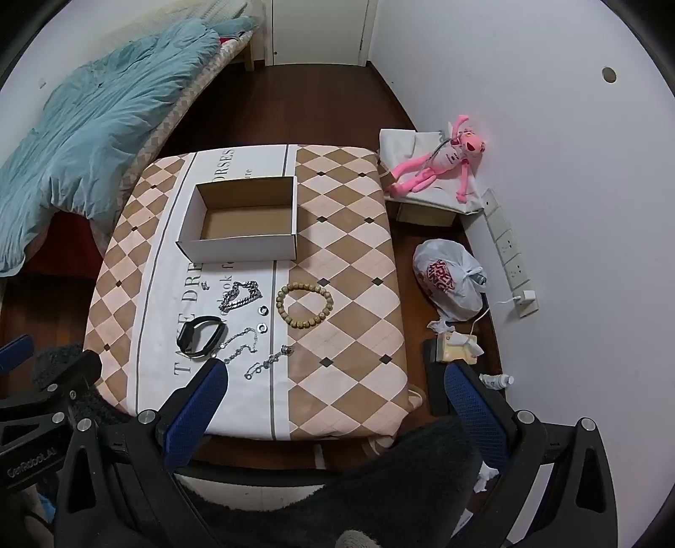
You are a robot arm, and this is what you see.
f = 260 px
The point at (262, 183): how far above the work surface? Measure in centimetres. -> approx. 5.7 cm
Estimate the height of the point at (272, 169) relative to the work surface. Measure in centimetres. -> approx. 0.0 cm
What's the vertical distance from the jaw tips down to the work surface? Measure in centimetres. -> approx. 22.8 cm
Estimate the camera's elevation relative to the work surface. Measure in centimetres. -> approx. 36.0 cm
